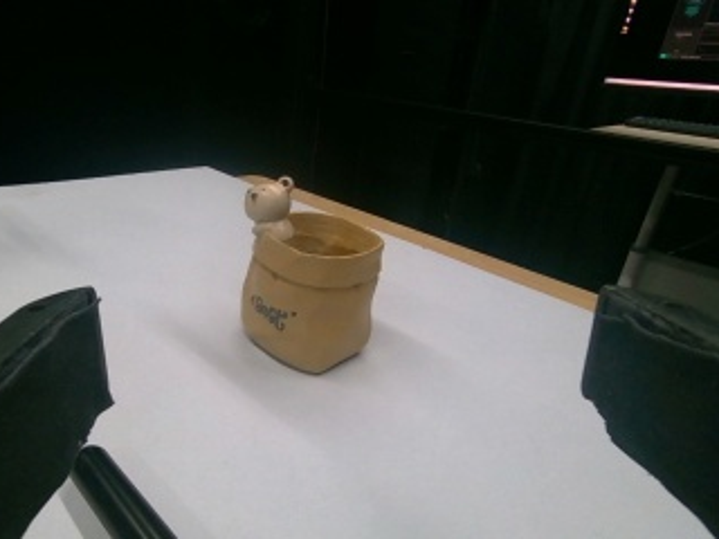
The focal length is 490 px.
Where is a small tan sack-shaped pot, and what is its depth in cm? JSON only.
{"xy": [311, 284], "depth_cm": 26.7}
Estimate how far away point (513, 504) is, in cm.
22.0
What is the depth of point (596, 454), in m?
0.255
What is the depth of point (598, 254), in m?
1.867
